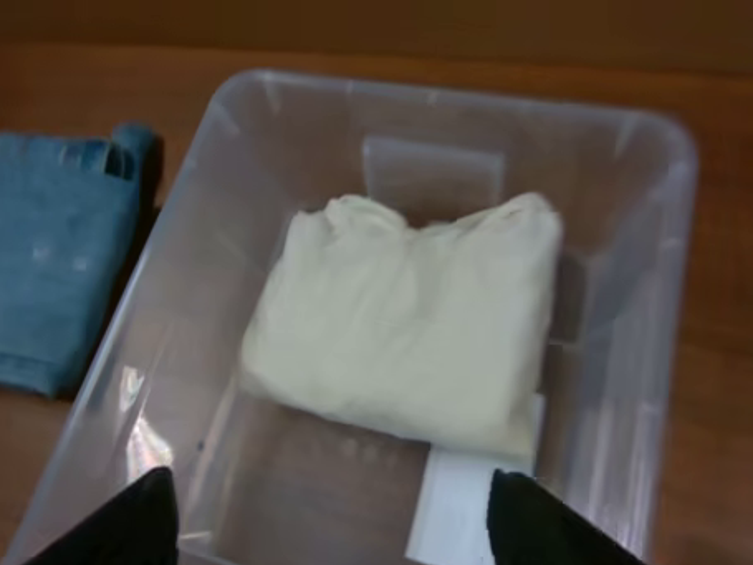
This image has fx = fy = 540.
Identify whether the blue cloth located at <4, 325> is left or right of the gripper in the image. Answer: left
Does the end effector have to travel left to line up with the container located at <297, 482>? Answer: Yep.
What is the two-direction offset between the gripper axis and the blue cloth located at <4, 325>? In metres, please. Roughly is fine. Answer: 0.27 left / 0.12 down
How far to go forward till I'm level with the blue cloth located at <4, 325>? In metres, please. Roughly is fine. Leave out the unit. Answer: 0.30
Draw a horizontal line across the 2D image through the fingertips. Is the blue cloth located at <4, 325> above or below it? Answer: Above.
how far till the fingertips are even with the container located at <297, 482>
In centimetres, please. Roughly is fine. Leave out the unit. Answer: 22
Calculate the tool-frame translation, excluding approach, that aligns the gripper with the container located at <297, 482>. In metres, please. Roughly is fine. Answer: 0.04 left / 0.21 down
